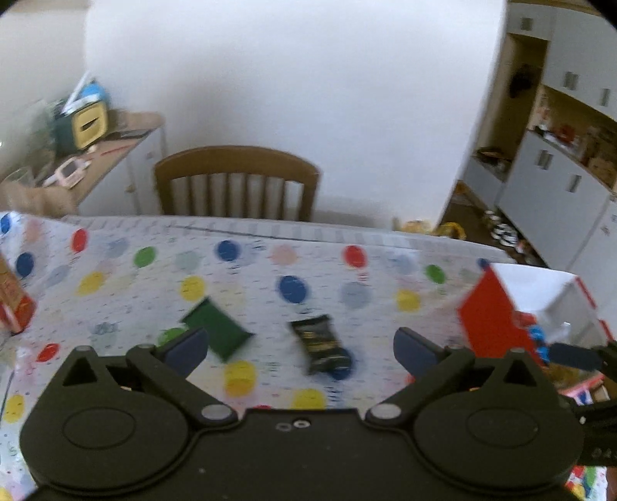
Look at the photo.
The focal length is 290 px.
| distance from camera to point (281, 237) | 49.1 centimeters. |
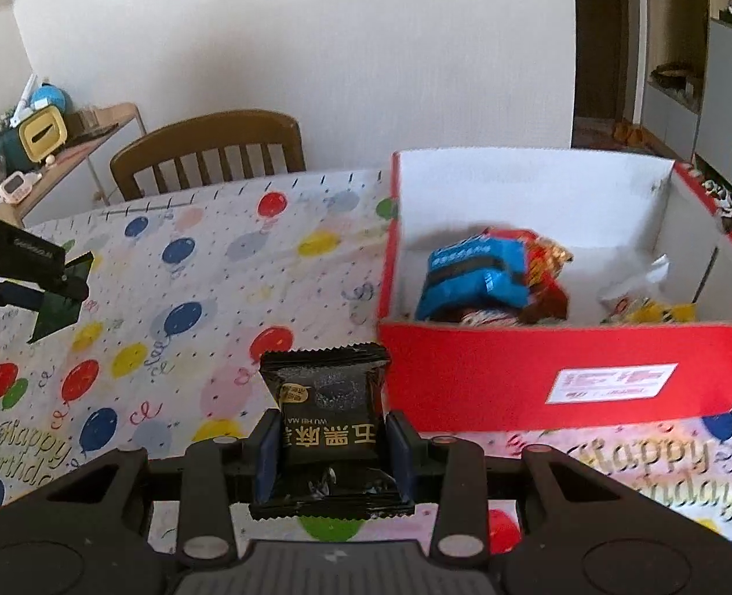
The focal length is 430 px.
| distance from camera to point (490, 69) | 103.4 centimeters. |
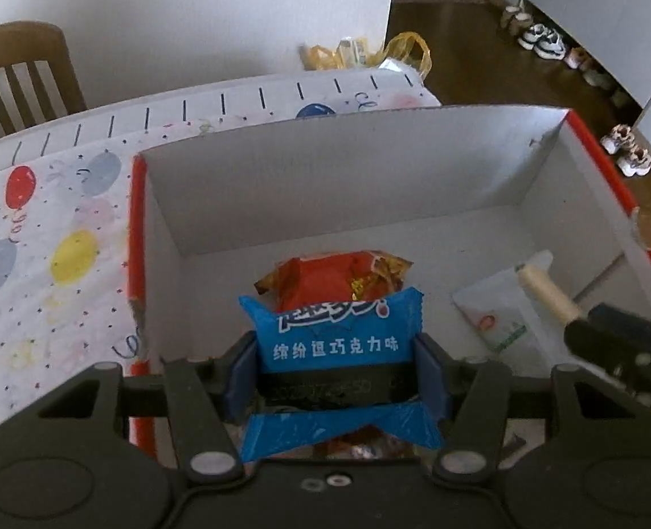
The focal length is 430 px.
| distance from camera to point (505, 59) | 174.8 centimeters. |
